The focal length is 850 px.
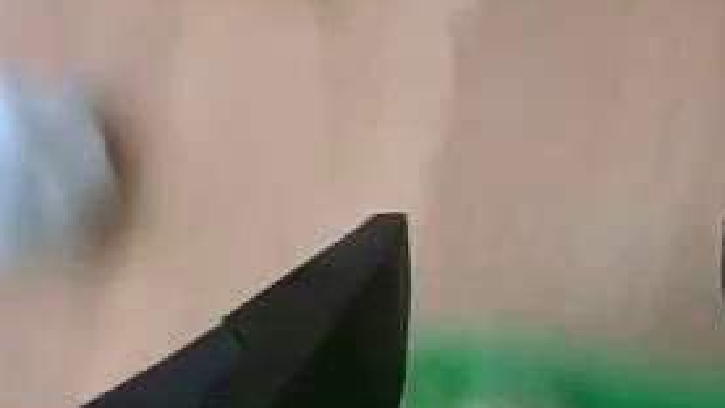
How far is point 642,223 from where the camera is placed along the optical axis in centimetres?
23.2

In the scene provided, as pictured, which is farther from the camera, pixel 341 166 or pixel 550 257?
pixel 341 166

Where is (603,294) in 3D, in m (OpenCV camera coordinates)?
(0.068, 0.025, 0.234)

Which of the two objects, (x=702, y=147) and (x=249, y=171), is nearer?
(x=702, y=147)

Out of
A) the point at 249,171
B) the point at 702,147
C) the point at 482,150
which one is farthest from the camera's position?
the point at 249,171

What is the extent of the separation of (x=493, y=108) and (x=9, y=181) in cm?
13.9

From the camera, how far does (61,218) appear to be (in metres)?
0.265

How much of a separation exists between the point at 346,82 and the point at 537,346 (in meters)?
0.100

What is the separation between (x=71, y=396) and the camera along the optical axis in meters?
0.289

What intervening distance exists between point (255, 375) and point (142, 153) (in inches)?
9.19

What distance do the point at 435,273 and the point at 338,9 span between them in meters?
0.090

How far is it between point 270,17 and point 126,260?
0.091 meters

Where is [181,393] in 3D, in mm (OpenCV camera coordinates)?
(-13, 14, 66)

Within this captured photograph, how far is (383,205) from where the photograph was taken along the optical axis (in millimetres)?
260

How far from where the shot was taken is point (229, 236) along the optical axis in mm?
277

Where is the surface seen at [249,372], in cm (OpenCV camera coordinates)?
(-0.8, 1.3, 6.9)

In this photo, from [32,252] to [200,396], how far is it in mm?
215

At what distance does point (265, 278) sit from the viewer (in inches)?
10.66

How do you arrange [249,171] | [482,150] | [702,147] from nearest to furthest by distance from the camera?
[702,147], [482,150], [249,171]

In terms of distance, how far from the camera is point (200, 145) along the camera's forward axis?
0.932ft

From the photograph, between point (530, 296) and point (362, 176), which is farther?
point (362, 176)

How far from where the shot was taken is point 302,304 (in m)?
0.081

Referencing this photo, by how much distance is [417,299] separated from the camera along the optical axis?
0.253 meters
